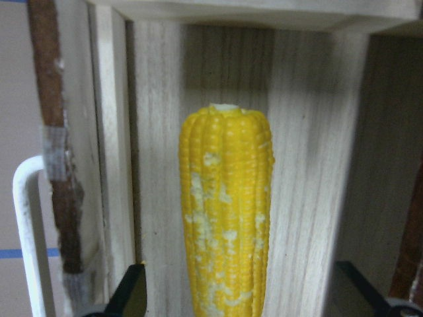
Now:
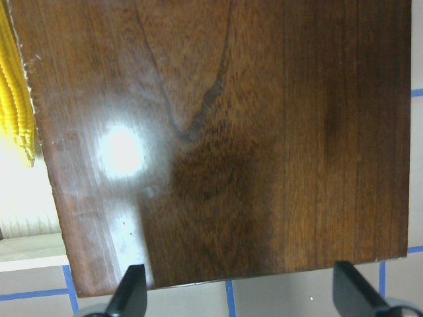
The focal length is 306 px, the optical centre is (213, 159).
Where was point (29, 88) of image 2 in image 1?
out of view
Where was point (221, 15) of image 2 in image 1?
out of view
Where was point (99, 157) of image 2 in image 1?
out of view
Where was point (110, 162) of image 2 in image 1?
out of view
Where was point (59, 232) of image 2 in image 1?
out of view
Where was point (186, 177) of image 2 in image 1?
out of view
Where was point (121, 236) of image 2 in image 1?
out of view
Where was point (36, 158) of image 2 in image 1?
out of view
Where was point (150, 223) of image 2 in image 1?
out of view
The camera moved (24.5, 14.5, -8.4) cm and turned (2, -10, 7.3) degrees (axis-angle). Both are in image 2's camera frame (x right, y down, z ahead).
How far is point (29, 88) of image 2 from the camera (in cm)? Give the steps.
Same point in image 1: out of view, so can't triangulate
Depth ~ 20.5 cm
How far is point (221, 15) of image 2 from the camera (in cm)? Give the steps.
Same point in image 1: out of view, so can't triangulate
Depth ~ 19.9 cm
